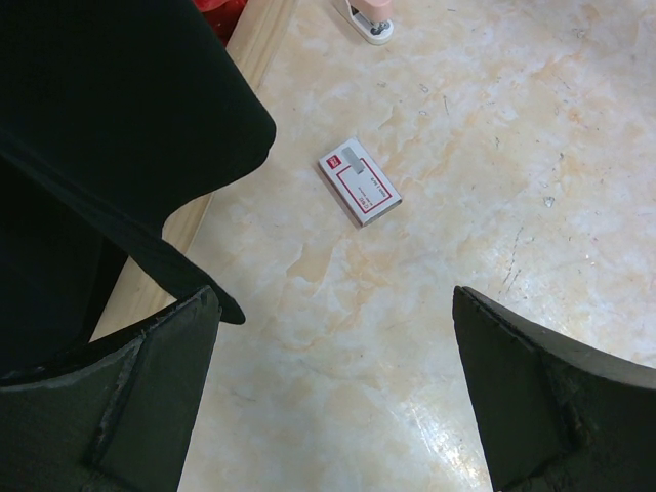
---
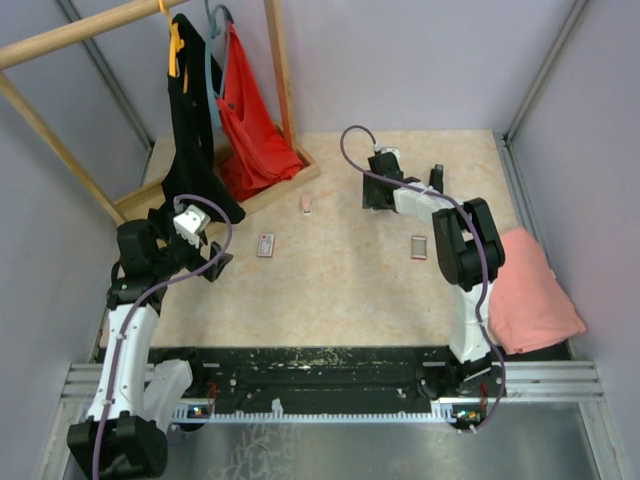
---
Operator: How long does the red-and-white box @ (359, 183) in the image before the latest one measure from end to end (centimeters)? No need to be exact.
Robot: 7
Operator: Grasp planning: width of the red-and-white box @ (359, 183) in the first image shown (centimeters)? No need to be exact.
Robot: 4
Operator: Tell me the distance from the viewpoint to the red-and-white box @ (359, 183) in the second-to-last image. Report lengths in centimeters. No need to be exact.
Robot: 33
